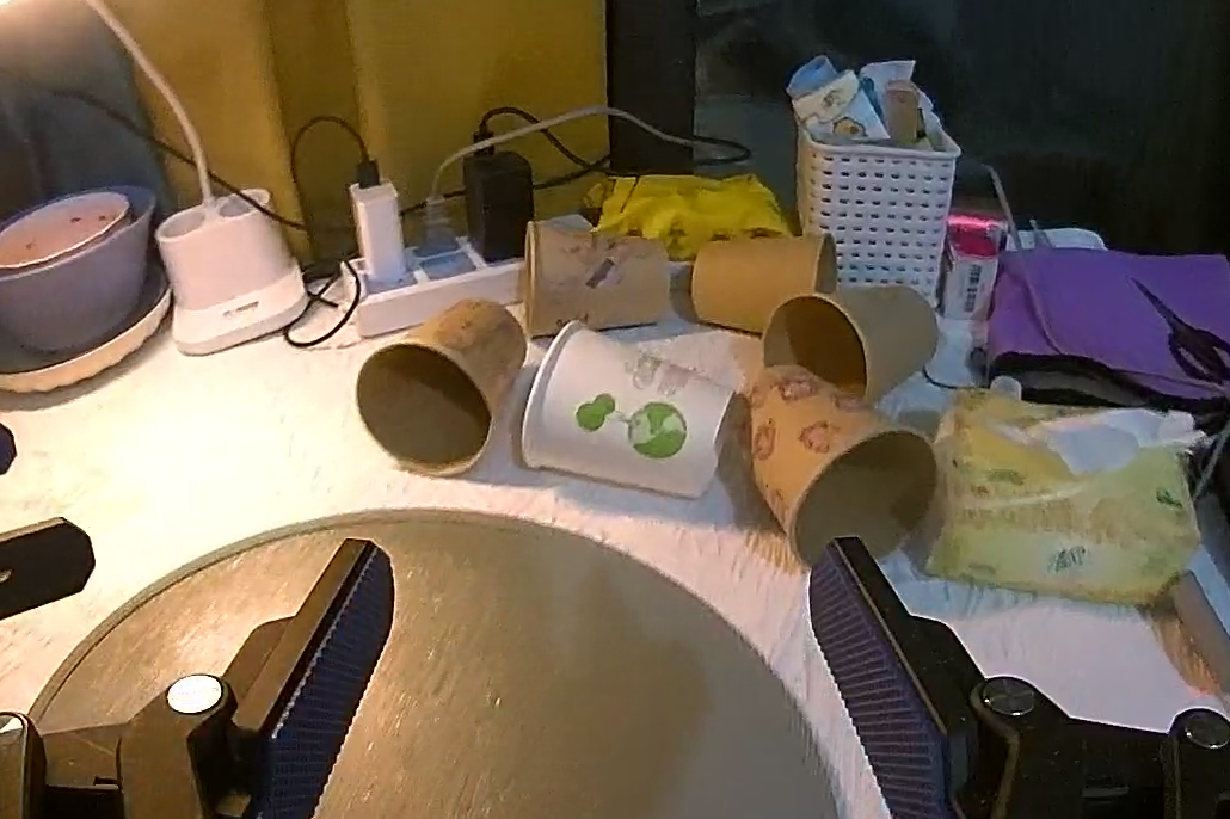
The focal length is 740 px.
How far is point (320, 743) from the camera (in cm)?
7.9
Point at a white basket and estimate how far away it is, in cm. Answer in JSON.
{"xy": [880, 198], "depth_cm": 42.8}
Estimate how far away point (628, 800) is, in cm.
20.9
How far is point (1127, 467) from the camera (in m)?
0.243
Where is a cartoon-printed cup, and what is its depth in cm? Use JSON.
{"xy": [866, 500], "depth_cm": 30.5}
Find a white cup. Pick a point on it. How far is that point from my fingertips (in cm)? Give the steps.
Where the fingertips would meet: at (608, 556), depth ≈ 12.9 cm
White cup: at (614, 414), depth ≈ 31.1 cm
Ahead = object depth − fingertip depth = 31.1 − 12.9 = 18.2 cm
Right of the fingertips ≈ 0.4 cm
Down from the fingertips ≈ -1.1 cm
Distance = √(ahead² + right² + down²) = √(18.2² + 0.4² + (-1.1)²) = 18.2 cm
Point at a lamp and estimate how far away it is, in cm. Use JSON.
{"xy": [237, 279], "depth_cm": 47.5}
